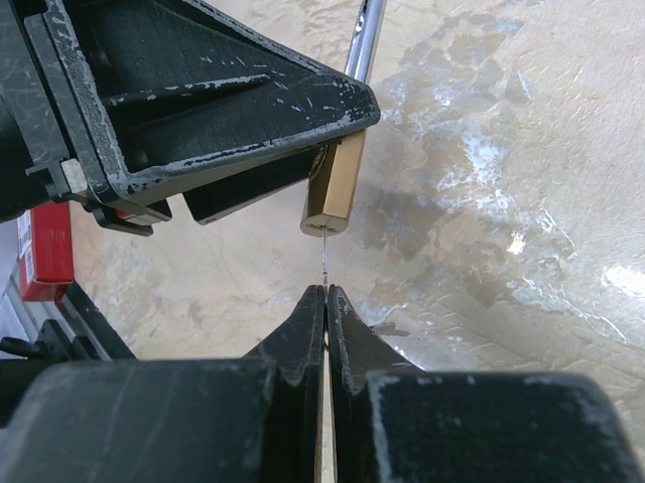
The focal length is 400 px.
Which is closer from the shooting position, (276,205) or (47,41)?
(47,41)

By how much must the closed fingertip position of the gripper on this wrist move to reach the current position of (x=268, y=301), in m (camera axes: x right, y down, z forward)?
(-0.040, 0.019, 0.119)

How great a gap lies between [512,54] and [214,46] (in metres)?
0.159

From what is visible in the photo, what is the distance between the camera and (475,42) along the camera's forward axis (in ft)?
0.713

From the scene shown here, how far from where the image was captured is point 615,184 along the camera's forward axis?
0.164 m

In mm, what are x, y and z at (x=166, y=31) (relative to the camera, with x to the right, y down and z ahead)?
(-48, -64, 116)

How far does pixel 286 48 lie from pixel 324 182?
0.043 m

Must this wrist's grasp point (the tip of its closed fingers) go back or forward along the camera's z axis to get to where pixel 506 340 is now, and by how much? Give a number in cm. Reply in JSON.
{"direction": "forward", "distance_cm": 2.7}

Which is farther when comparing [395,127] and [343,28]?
[343,28]

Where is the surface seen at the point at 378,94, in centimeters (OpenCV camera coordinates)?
(3.0, -9.7, 25.1)

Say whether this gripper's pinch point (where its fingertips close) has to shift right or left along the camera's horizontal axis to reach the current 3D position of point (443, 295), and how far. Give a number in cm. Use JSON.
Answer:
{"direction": "right", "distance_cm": 5.8}

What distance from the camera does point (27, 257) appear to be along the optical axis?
1.523 ft

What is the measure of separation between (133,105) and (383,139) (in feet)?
0.531

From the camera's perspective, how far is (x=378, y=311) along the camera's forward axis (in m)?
0.217

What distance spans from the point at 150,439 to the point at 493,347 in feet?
0.575

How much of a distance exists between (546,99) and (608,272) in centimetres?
8.7

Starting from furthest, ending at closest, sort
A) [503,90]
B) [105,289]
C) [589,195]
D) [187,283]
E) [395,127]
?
[105,289]
[187,283]
[395,127]
[503,90]
[589,195]

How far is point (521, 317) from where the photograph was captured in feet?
0.573

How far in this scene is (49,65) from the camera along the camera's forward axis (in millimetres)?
97

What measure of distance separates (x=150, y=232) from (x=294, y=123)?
0.274 feet

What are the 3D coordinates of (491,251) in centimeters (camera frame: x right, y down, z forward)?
(7.7, 0.2, 18.8)

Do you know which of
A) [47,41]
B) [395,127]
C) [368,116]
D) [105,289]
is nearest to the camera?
[47,41]

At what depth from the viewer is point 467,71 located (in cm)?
21.6

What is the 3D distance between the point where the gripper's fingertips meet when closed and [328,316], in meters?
0.037

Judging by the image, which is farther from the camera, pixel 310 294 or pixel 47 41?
pixel 310 294

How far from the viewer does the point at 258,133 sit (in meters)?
0.120

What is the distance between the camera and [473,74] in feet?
0.702
